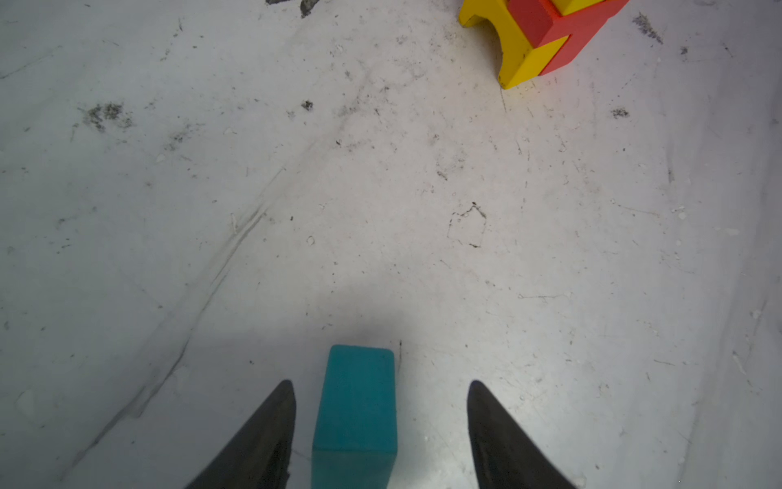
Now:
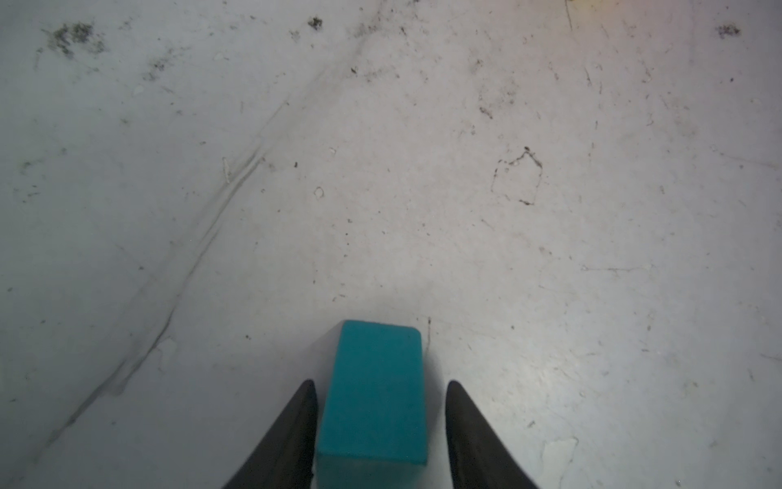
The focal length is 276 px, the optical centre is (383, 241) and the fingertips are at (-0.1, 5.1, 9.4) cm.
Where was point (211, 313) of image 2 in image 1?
[220, 343]
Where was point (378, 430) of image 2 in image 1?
[360, 428]
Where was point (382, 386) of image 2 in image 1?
[363, 395]
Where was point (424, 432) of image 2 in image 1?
[395, 429]
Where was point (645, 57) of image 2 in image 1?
[561, 132]
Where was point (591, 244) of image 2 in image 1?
[525, 277]
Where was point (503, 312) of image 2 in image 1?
[459, 334]
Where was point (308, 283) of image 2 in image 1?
[301, 315]
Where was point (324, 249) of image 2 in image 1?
[315, 287]
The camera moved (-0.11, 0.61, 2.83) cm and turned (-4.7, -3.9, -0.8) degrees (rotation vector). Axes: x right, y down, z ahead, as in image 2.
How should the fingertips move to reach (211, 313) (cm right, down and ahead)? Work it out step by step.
Same point in image 1: (220, 343)
Lens distortion: small
Corrected for the turn = (220, 343) rotated by (4.7, 3.9, 0.8) degrees = (247, 313)
Disparity in x = 247 - 211 = 36 px
Pixels from centre = 247 - 383 = -136 px
Depth = (focal length × move right - pixels from centre × move ahead) / disparity = (276 × (-0.11) - (-136) × 2.83) / 36 = (-30.36 - (-384.88)) / 36 = 354.52 / 36 = 9.8 cm
Right of the camera ≈ -6.2 cm
Down from the camera ≈ 2.4 cm
Offset = (right, down, depth) - fingertips = (-6.2, 2.4, 9.8) - (-0.1, 5.1, 9.4) = (-6.1, -2.7, 0.4) cm
Is that point where the fingertips would close? no
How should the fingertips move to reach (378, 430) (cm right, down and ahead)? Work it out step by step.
Same point in image 1: (360, 428)
Lens distortion: small, but non-square pixels can throw off triangulation
Depth ≈ 7.5 cm
Right of the camera ≈ -0.1 cm
Down from the camera ≈ 4.9 cm
Offset = (right, down, depth) - fingertips = (-0.1, 4.9, 7.5) - (-0.1, 5.1, 9.4) = (0.0, -0.2, -1.9) cm
Is that point where the fingertips would close? maybe
